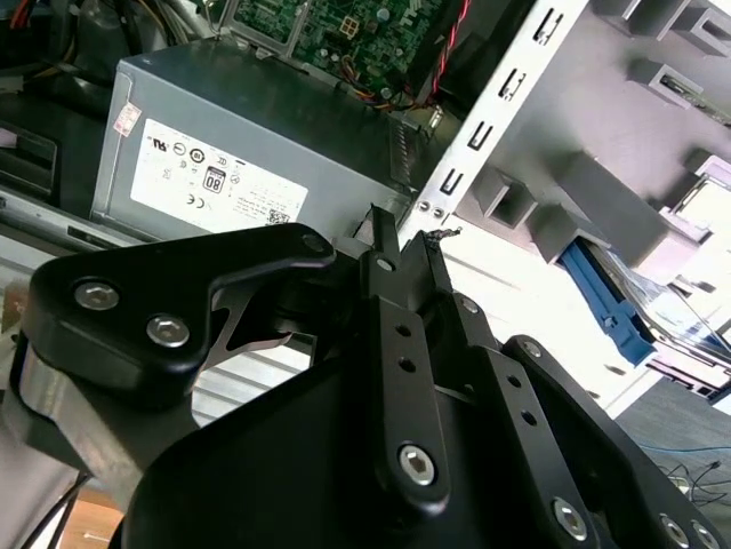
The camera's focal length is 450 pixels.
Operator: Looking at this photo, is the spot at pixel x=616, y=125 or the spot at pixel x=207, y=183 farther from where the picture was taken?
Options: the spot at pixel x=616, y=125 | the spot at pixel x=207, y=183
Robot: the spot at pixel x=616, y=125
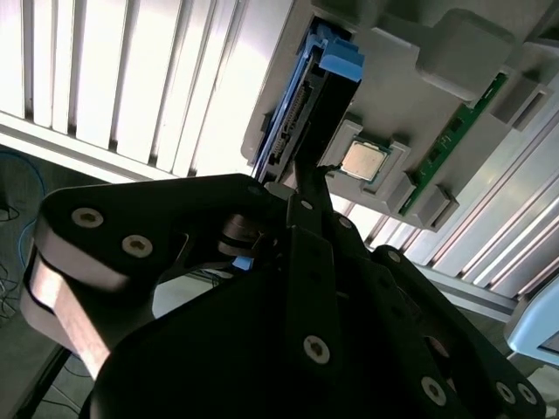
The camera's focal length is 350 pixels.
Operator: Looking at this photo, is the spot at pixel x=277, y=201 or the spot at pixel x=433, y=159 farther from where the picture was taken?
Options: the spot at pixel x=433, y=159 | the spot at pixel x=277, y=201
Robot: the spot at pixel x=433, y=159
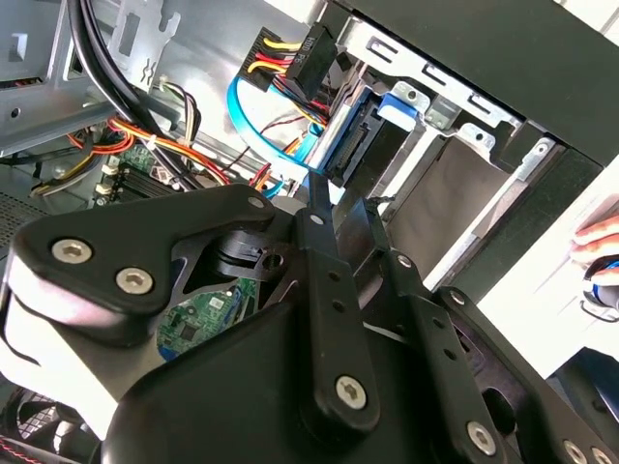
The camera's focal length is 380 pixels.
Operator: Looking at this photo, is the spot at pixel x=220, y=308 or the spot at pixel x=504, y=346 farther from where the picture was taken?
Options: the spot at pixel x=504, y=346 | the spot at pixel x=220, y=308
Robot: the spot at pixel x=220, y=308
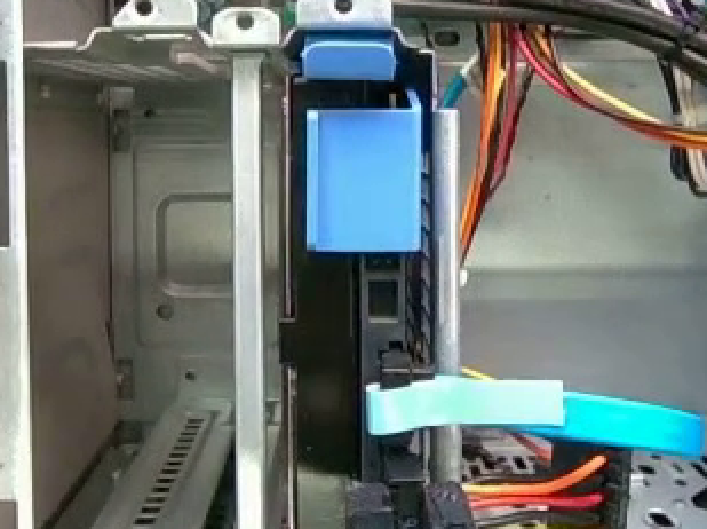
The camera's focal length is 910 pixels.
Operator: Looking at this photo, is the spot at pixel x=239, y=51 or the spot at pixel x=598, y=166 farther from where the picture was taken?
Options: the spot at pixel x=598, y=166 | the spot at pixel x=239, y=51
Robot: the spot at pixel x=598, y=166
